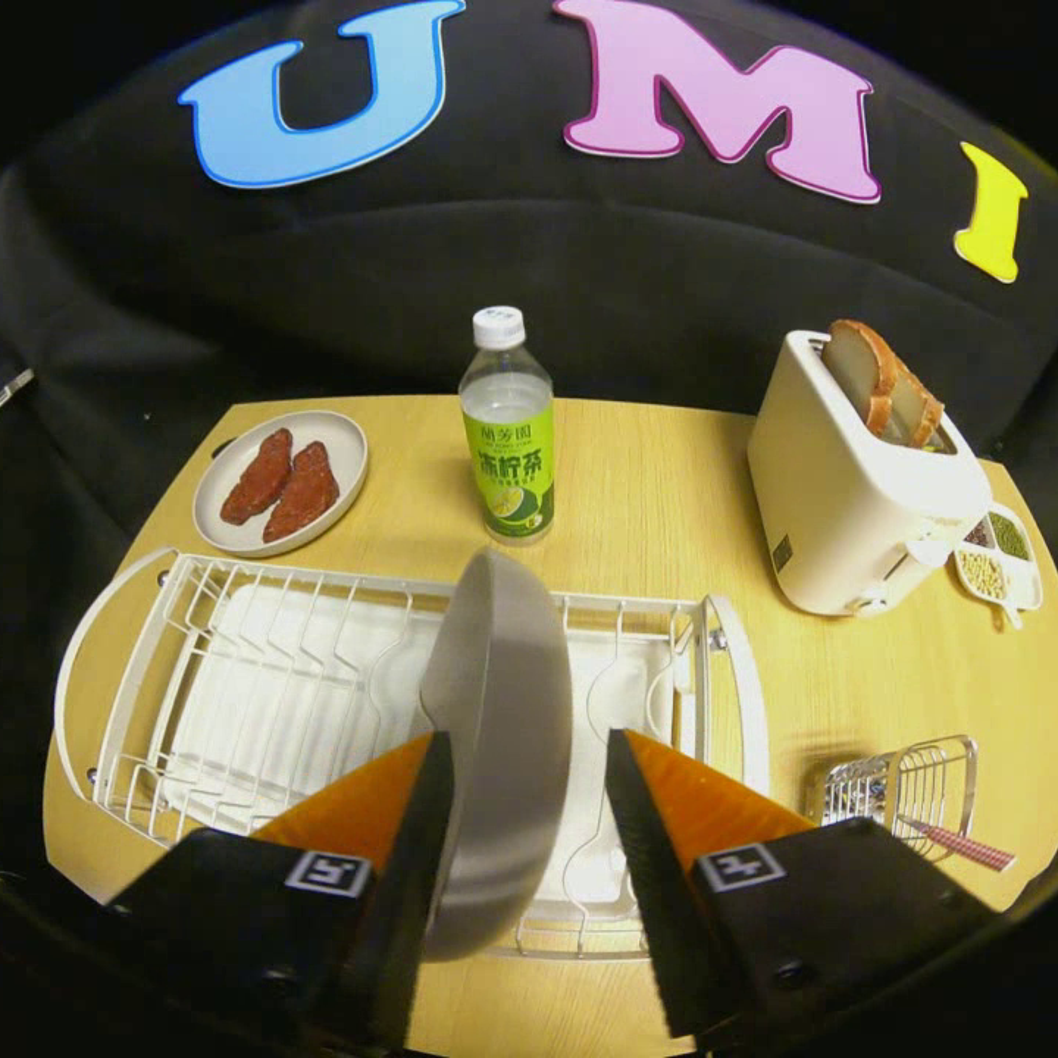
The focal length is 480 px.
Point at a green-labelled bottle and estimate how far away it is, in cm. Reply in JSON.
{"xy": [507, 441], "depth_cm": 29.7}
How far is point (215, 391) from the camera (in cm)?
58.6
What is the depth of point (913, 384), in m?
0.239
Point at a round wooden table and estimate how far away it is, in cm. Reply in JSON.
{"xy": [667, 498], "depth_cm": 42.0}
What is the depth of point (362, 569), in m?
0.389
